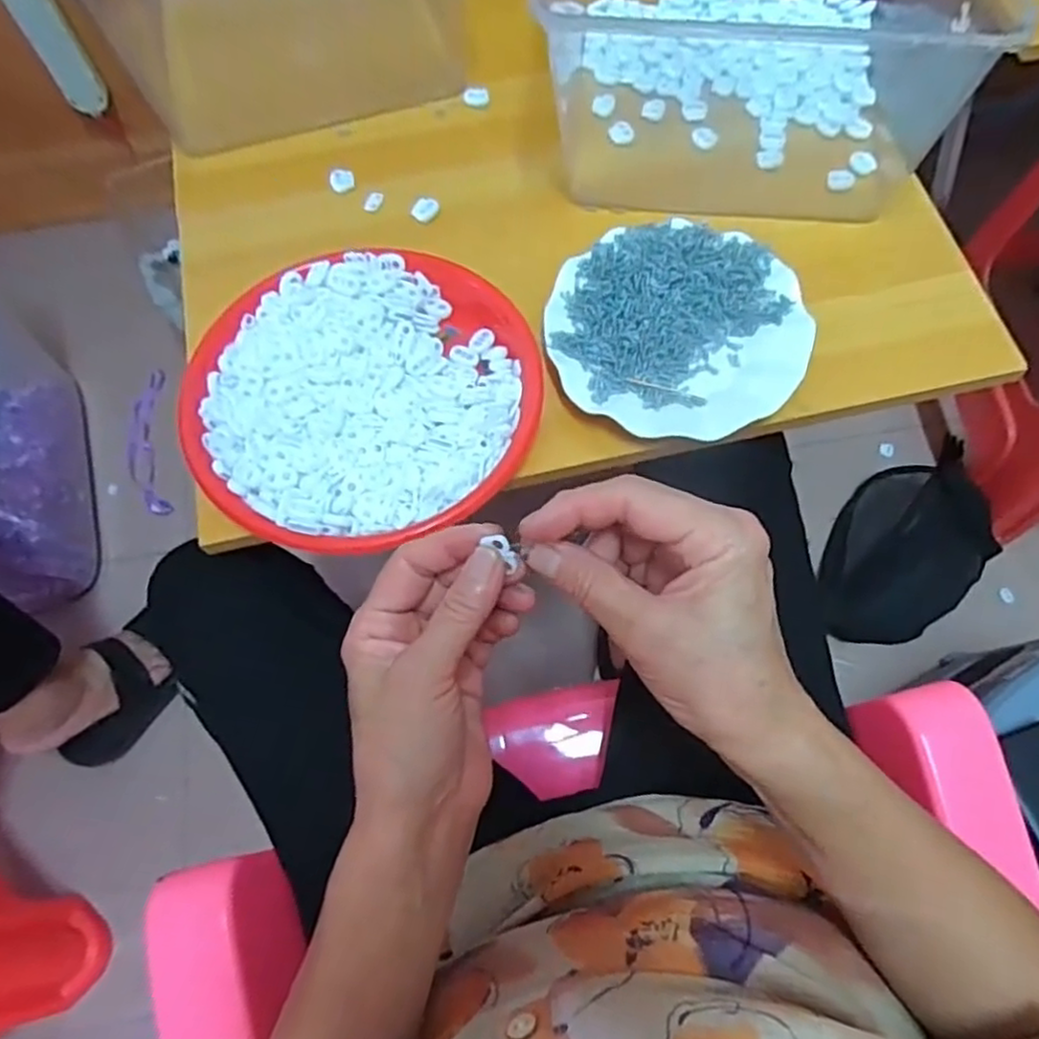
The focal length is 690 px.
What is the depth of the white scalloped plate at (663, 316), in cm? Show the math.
Endpoints: (542, 329), (816, 329)
Real span ≈ 19.7 cm
Span in pixels = 816 - 542 = 274 px
Distance = focal length * real span / span in pixels = 690 * 19.7 / 274 = 49.6 cm
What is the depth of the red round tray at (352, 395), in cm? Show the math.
Endpoints: (179, 400), (543, 400)
Real span ≈ 25.2 cm
Span in pixels = 543 - 179 = 364 px
Distance = focal length * real span / span in pixels = 690 * 25.2 / 364 = 47.8 cm
